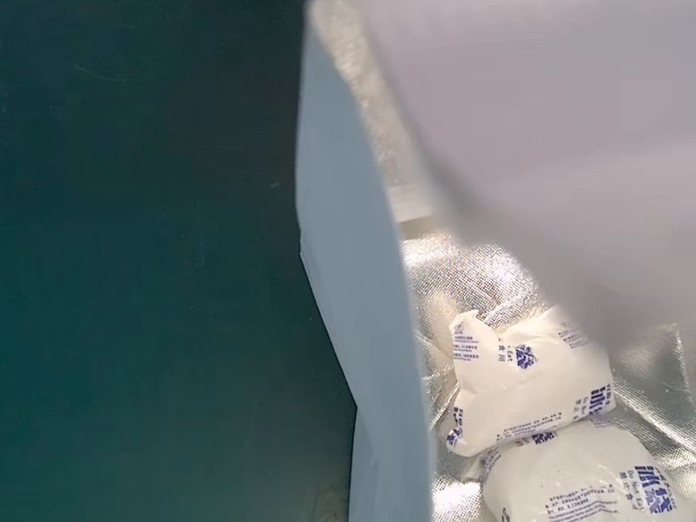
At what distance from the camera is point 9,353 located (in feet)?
1.035

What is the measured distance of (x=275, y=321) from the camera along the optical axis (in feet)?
1.027

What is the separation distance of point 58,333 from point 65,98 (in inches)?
4.77

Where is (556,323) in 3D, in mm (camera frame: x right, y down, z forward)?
(116, 33, 278)

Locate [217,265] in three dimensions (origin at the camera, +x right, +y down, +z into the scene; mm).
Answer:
(-70, 3, 316)

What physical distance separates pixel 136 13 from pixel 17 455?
234 mm

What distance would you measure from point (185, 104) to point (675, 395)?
32.2 centimetres

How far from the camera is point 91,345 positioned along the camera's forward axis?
31.5 cm

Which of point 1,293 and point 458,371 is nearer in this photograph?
point 458,371

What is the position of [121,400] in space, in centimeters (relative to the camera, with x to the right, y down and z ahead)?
(-11.8, 7.0, 31.2)

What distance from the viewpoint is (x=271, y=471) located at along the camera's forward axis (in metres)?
0.308

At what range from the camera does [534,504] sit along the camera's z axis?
10.15 inches

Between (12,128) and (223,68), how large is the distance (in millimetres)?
115

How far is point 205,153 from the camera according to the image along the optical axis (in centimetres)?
32.0

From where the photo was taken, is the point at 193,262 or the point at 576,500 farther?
the point at 193,262

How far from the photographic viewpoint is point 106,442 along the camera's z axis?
0.311 m

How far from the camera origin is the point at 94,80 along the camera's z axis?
325mm

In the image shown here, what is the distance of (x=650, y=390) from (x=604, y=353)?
3.7 cm

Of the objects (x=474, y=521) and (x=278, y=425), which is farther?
(x=278, y=425)

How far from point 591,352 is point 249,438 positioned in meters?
0.194

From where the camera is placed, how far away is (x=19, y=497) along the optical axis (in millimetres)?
311
